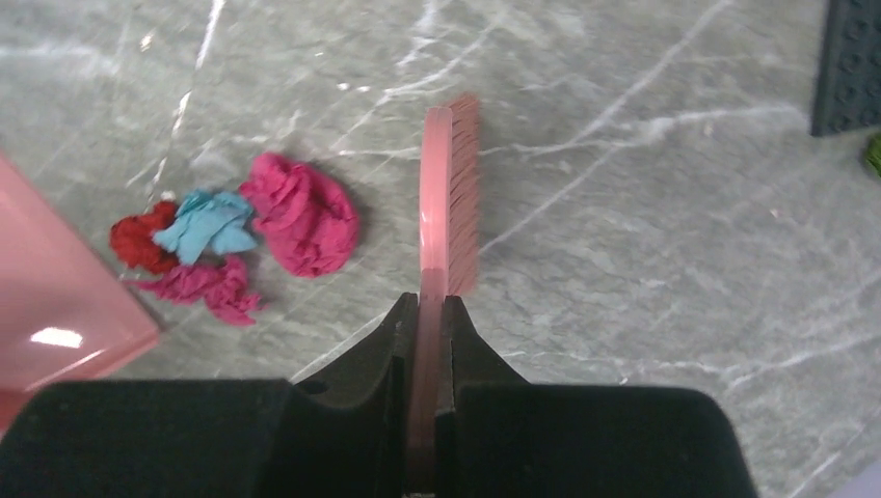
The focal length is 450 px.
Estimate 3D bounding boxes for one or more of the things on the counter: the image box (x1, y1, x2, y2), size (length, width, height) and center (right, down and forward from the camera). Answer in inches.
crumpled red cloth: [109, 201, 179, 274]; [1.4, 1.2, 1.0]; [-6.5, -0.3, 10.2] in
crumpled light blue cloth: [153, 190, 257, 265]; [1.9, 1.4, 1.0]; [-5.2, -0.6, 10.1] in
crumpled red cloth: [239, 153, 359, 278]; [2.8, 1.9, 1.1]; [-3.1, -0.8, 10.0] in
crumpled red cloth: [127, 255, 262, 326]; [2.9, 1.8, 1.1]; [-5.6, 0.7, 10.6] in

